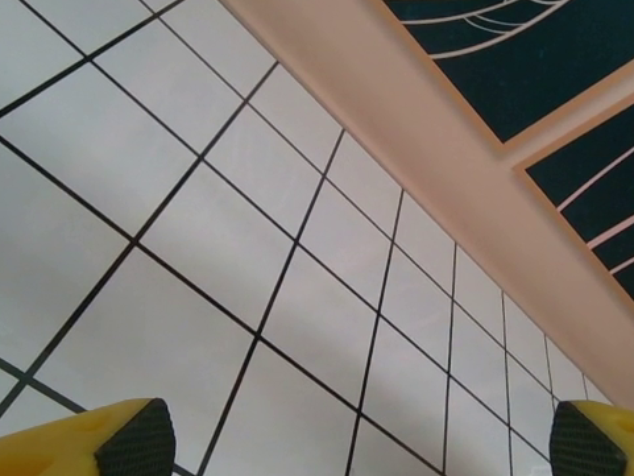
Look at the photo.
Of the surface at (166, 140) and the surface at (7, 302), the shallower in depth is the surface at (7, 302).
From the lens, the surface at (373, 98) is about 58.1 cm away.
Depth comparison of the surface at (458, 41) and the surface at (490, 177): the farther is the surface at (490, 177).
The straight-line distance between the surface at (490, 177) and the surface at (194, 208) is 38.3 cm.
